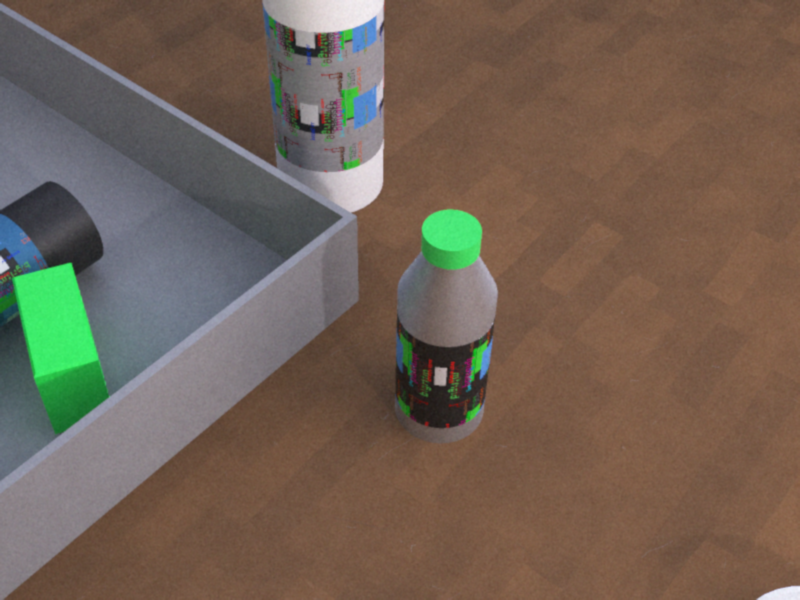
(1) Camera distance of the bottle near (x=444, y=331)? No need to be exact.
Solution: approx. 55 cm
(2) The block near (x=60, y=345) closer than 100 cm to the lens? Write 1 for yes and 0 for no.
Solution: 1
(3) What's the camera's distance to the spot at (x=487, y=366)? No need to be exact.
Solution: approx. 60 cm
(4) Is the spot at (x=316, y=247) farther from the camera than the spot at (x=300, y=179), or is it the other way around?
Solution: the spot at (x=300, y=179)
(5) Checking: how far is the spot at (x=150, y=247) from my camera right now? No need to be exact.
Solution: approx. 73 cm
